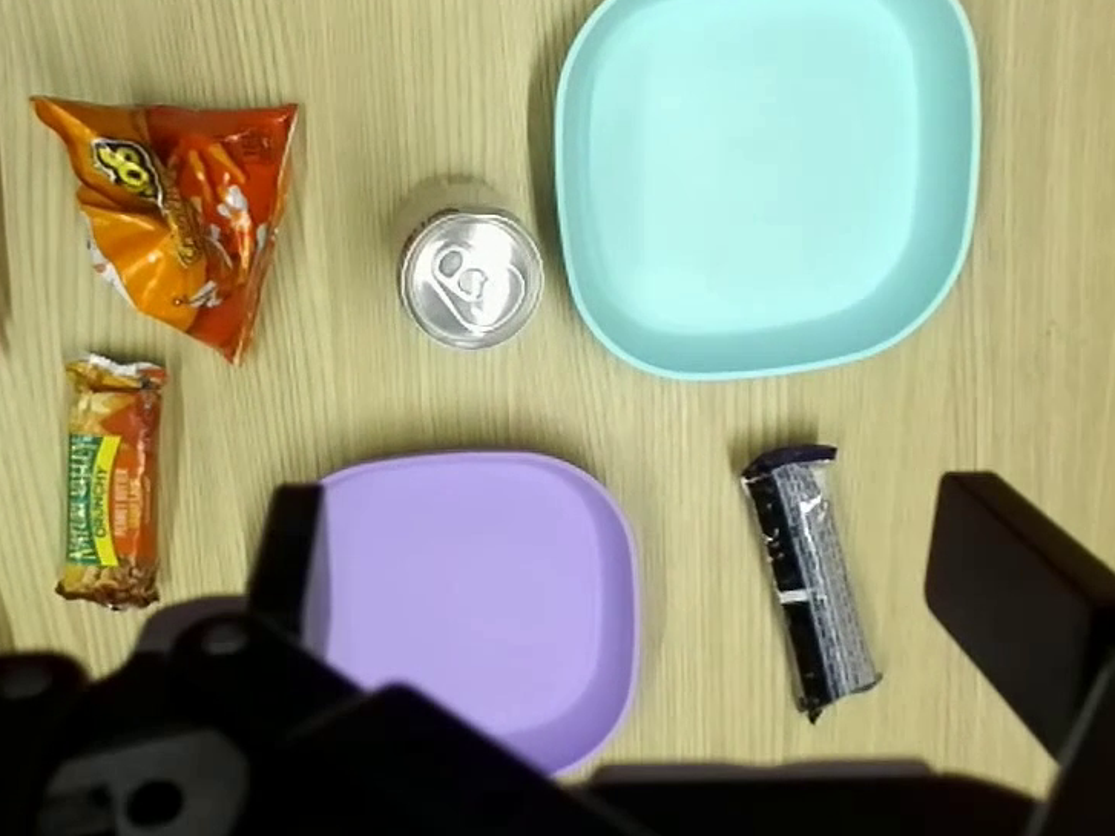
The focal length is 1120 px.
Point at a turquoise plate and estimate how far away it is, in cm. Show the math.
Position in the image: (770, 158)
Opposite edges: (554, 178), (980, 141)
Size in pixels = √((980 - 554)² + (178 - 141)²) = 428 px
True size ≈ 18.7 cm
Distance from the camera = focal length × true size / size in pixels = 1120 × 18.7 / 428 = 48.9 cm
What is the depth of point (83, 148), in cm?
44.3
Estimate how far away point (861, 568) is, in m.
0.586
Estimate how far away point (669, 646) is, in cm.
59.5
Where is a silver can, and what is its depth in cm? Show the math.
Position in the image: (473, 276)
Opposite edges: (399, 280), (542, 280)
Size in pixels = 542 - 399 = 143 px
True size ≈ 5.4 cm
Distance from the camera = focal length × true size / size in pixels = 1120 × 5.4 / 143 = 42.3 cm
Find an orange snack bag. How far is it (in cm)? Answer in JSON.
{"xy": [189, 213], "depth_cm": 45.8}
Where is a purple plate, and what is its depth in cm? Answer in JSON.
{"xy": [479, 595], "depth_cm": 57.7}
